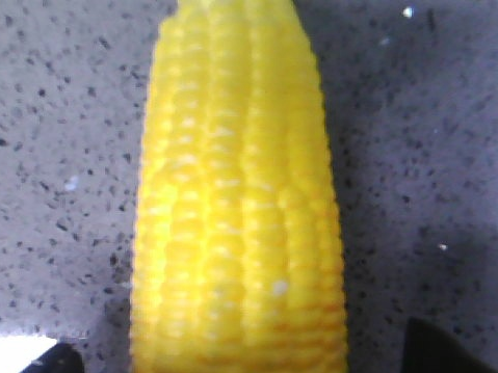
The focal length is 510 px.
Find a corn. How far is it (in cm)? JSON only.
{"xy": [238, 331], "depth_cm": 9.3}
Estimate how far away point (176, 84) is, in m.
0.103
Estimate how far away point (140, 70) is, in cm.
13.7
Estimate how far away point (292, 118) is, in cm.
10.0
